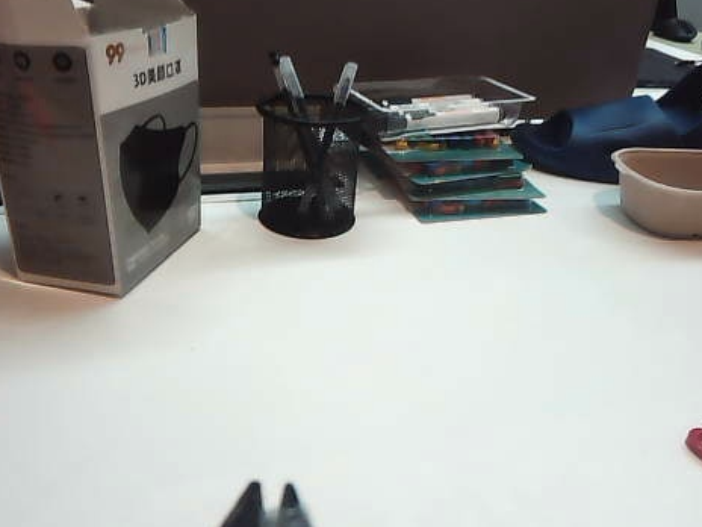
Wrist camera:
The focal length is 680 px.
depth order the point at (x=495, y=8) vs the point at (x=430, y=406) - farther - The point at (x=495, y=8)
line length the point at (x=170, y=368) to the point at (x=672, y=518) - 26.8cm
depth of the point at (x=206, y=96) - 71.0cm
the point at (x=556, y=211) depth - 64.4cm
the point at (x=466, y=458) z distance from camera - 35.1cm
viewer distance to the point at (x=672, y=518) - 32.6cm
camera depth of the point at (x=170, y=368) - 39.8cm
